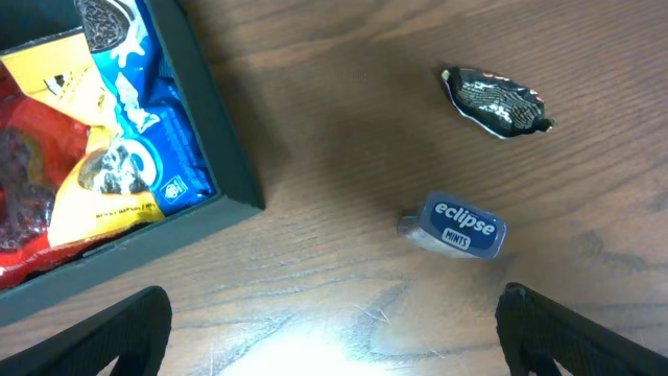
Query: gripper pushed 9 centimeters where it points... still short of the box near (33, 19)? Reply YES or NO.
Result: YES
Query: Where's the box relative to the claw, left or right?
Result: Confirmed: left.
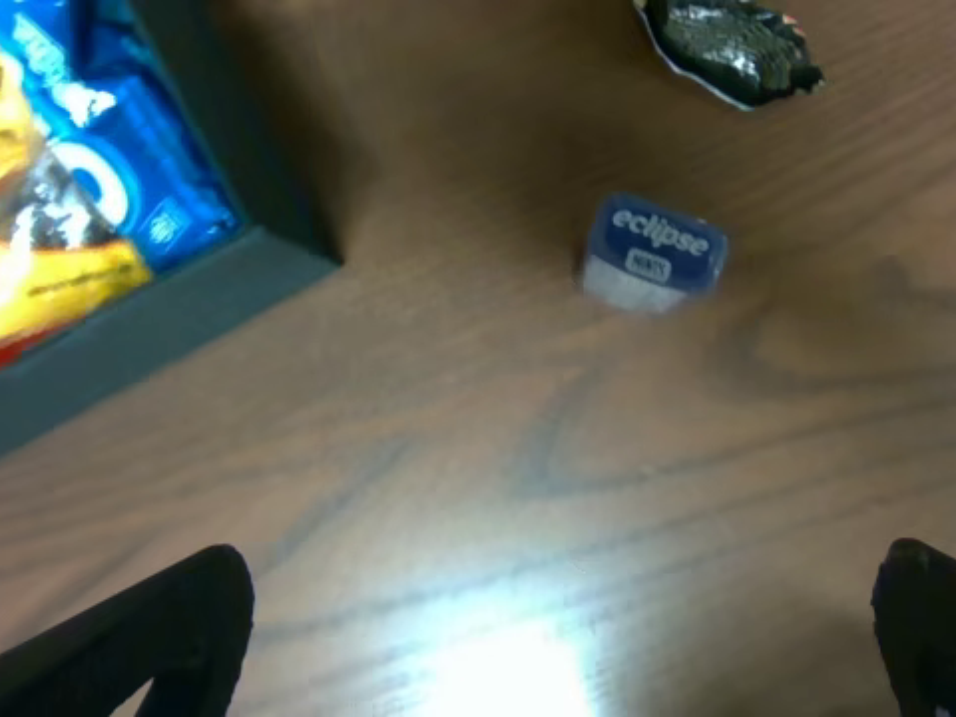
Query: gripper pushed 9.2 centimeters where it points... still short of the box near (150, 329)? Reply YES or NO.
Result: YES
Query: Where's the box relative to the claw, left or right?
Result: Confirmed: left.
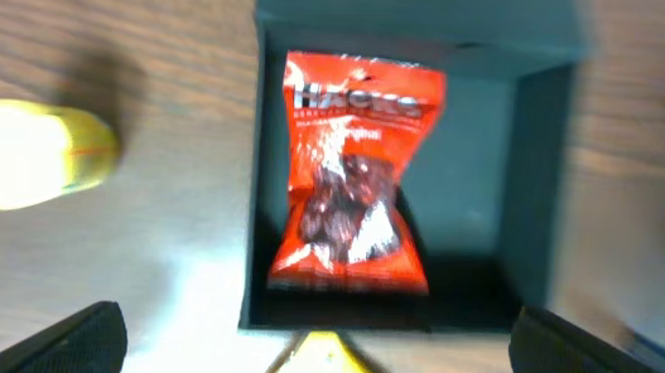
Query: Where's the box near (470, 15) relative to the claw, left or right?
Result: Confirmed: right.
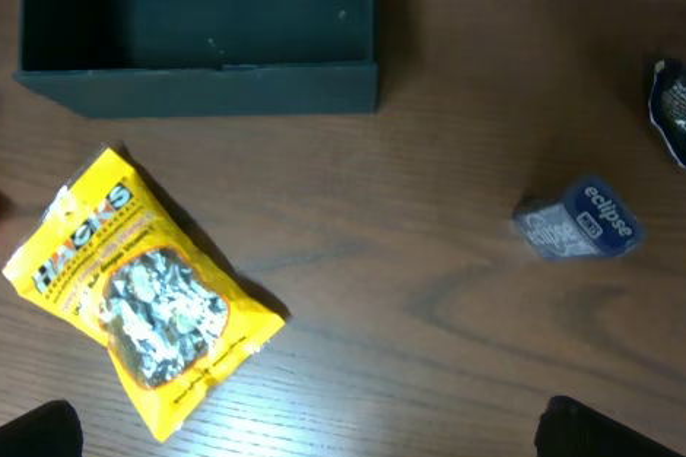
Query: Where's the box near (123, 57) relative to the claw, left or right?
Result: Confirmed: left.
